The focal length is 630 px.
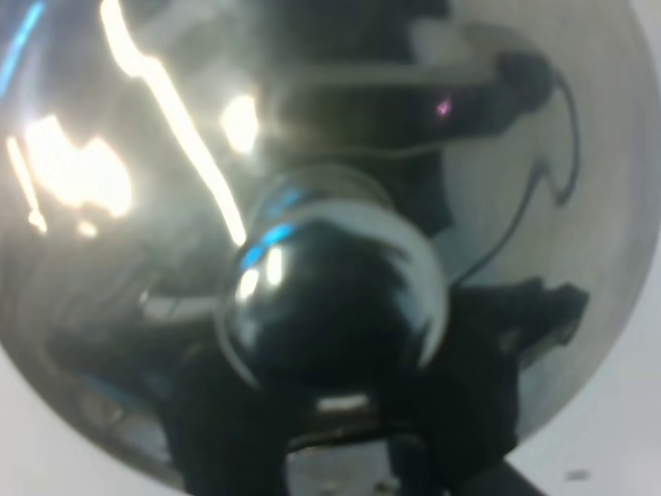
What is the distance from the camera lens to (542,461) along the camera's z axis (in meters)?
0.286

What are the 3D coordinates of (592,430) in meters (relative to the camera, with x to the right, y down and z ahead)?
(0.119, 0.083, 0.290)

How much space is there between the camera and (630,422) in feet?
0.968

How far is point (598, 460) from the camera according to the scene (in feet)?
0.952

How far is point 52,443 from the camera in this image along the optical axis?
0.238 m

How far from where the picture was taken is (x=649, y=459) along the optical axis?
298mm

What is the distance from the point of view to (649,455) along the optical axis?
298mm

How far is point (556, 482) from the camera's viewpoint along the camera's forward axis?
0.943 ft

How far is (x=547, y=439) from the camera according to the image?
0.940 ft

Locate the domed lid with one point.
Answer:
[497, 186]
